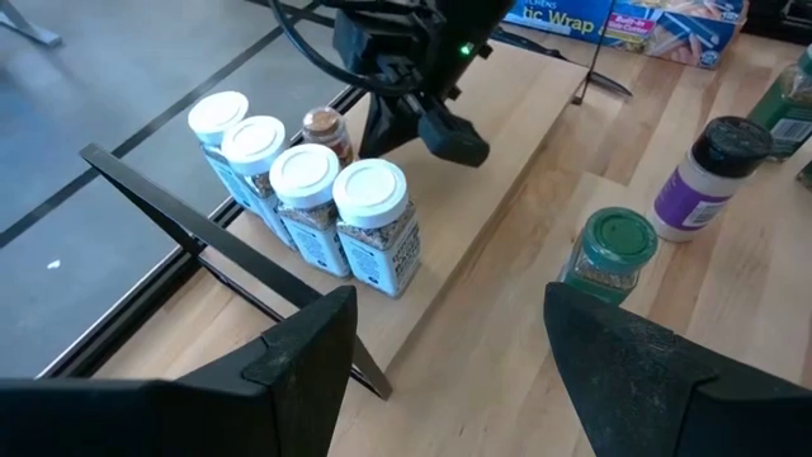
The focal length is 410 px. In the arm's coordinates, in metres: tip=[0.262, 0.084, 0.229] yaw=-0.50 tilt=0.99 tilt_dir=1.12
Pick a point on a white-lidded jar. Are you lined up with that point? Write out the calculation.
White-lidded jar: pixel (378, 232)
Going straight down, the gripper lands at: (449, 450)
Error right in the picture ≈ -0.036 m
Error up in the picture ≈ 0.098 m
Picture right, in the arm's axes = (cos(yaw), sin(yaw)) = (cos(-0.50), sin(-0.50)) = (0.878, -0.479)
Picture up, in the arm's axes = (-sin(yaw), cos(yaw)) = (0.479, 0.878)
Move = error right · picture right + error up · picture up = -0.036 · (0.878, -0.479) + 0.098 · (0.479, 0.878) = (0.015, 0.103) m
Target = tip + move = (0.262, 0.084) + (0.015, 0.103) = (0.277, 0.187) m
Length of the move = √(0.015² + 0.103²) = 0.104 m
Lined up (within 0.02 m)? 0.104 ≥ 0.02, so no
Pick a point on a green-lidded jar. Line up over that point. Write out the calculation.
Green-lidded jar: pixel (615, 243)
Going straight down, the gripper lands at: (449, 450)
Error right in the picture ≈ 0.112 m
Error up in the picture ≈ 0.100 m
Picture right, in the arm's axes = (cos(yaw), sin(yaw)) = (cos(-0.50), sin(-0.50)) = (0.878, -0.479)
Picture up, in the arm's axes = (-sin(yaw), cos(yaw)) = (0.479, 0.878)
Move = error right · picture right + error up · picture up = 0.112 · (0.878, -0.479) + 0.100 · (0.479, 0.878) = (0.146, 0.034) m
Target = tip + move = (0.262, 0.084) + (0.146, 0.034) = (0.408, 0.118) m
Length of the move = √(0.146² + 0.034²) = 0.150 m
Lined up before moving (within 0.02 m)? 0.150 ≥ 0.02, so no
